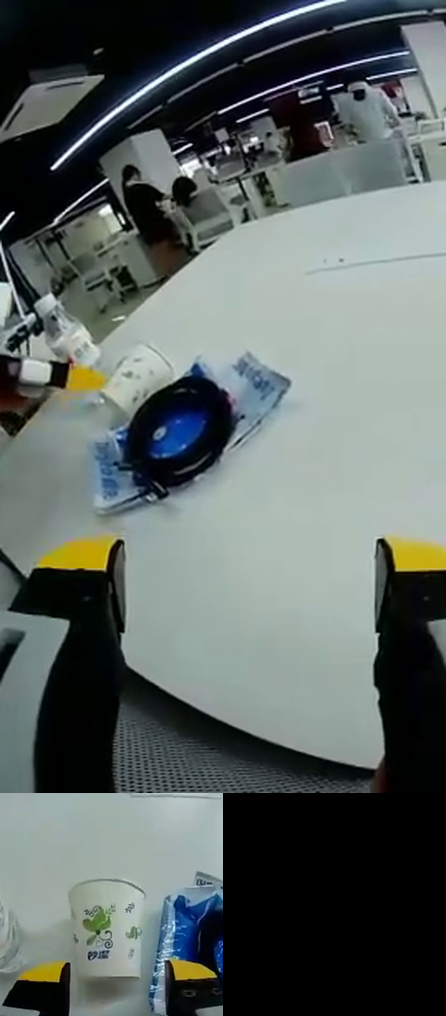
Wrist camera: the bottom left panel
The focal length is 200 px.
Prompt: What's the camera depth reading for the blue tissue pack at (187, 934)?
A) 365 mm
B) 259 mm
C) 183 mm
D) 130 mm
Response: C

Prompt: How long would a straight line from the white paper cup at (106, 939) to the round white table at (121, 831) be?
A) 220 mm
B) 2151 mm
C) 470 mm
D) 1006 mm
Response: A

Prompt: farther from camera: the round white table at (121, 831) or the white paper cup at (106, 939)?
A) the white paper cup
B) the round white table
Response: B

Prompt: How wide should I open the fingers to get around the white paper cup at (106, 939)?
A) 115 mm
B) 58 mm
Response: B

